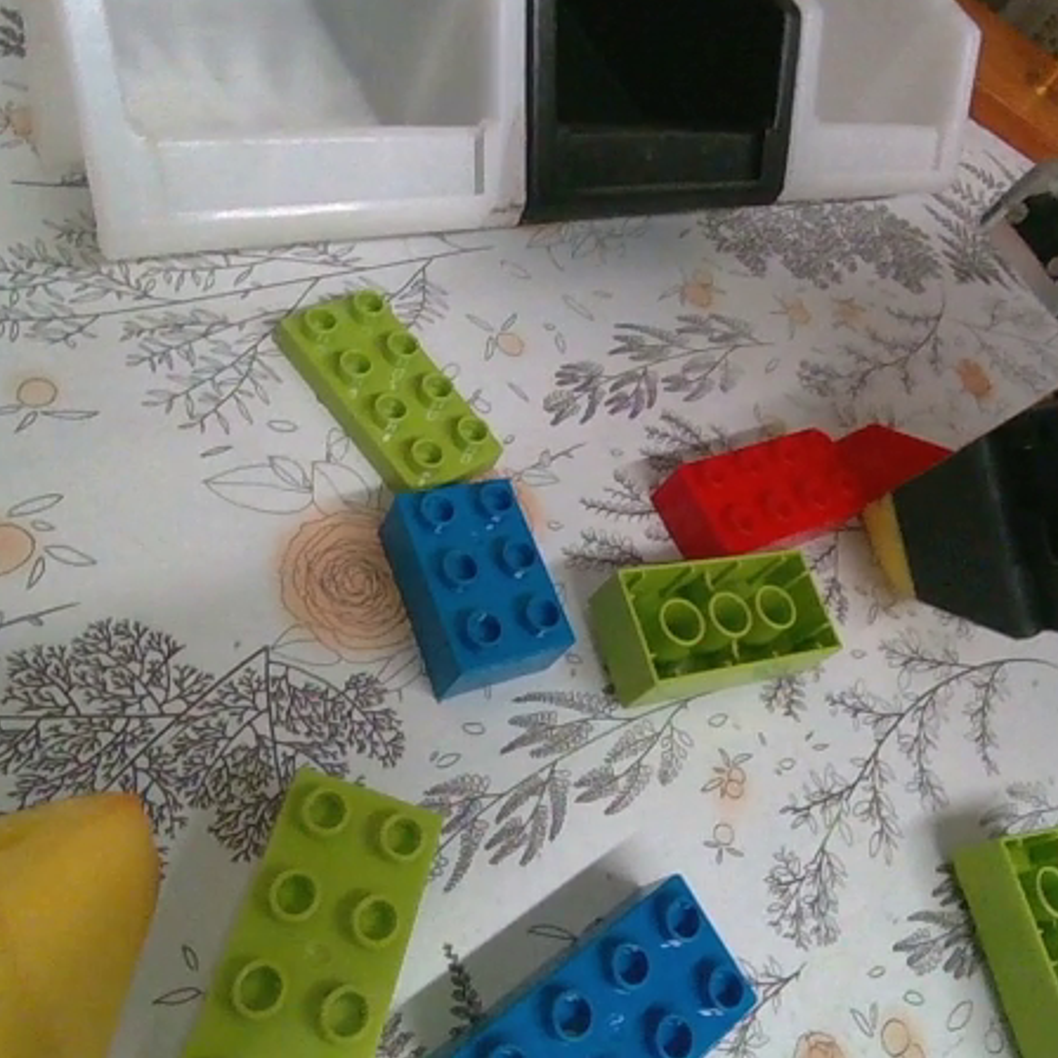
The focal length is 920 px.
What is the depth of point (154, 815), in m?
0.18
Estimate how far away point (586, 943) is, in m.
0.19
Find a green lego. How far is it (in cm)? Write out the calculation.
Pixel: (315, 917)
Endpoints: (242, 910), (401, 971)
Size in pixels = √((401 - 242)² + (971 - 910)²) = 170 px
True size ≈ 3.2 cm
Depth = focal length · true size / size in pixels = 920 · 3.2 / 170 = 17.3 cm
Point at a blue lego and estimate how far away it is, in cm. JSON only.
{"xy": [608, 990], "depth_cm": 18.6}
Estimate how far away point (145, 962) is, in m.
0.17
